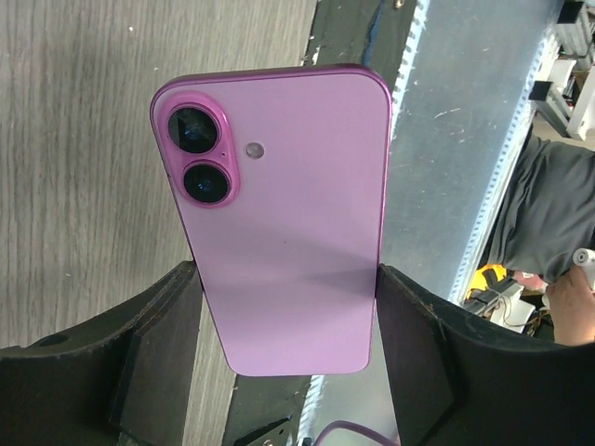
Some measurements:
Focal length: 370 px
Query: I'm trying to figure out how much farther back pixel (433, 78) is than pixel (386, 303). Any idea? Round it.
Result: 22cm
Query: I'm trying to figure out how much farther back pixel (344, 266) is than pixel (115, 344). Any idea? Round it.
Result: 7cm
Query: Find the real distance, not the image one, between pixel (344, 266) and pixel (386, 303). Round it.
Result: 2cm
Query: Say the depth of pixel (151, 70). Round it.
Result: 17cm
Query: Determine whether pixel (0, 339) is positioned at a distance of less than 9cm from the camera. (yes/no)
Result: no
Query: For this image, determine the depth of pixel (264, 305). Round it.
Result: 15cm
Query: Using depth, how far is pixel (0, 339) from pixel (151, 70)? Round it.
Result: 14cm
